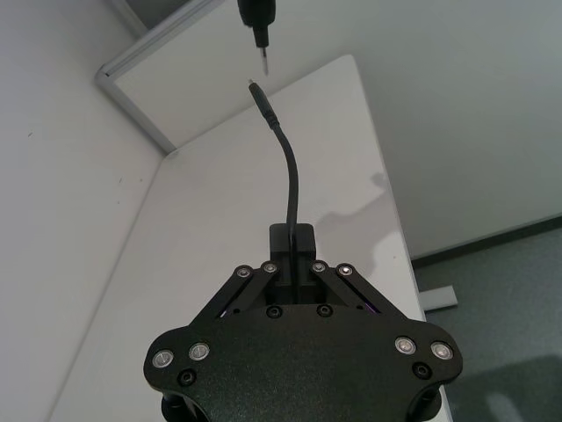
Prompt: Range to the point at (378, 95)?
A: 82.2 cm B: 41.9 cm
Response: A

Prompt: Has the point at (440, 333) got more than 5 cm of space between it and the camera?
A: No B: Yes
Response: B

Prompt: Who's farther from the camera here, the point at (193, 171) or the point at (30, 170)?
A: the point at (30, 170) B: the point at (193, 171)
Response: B

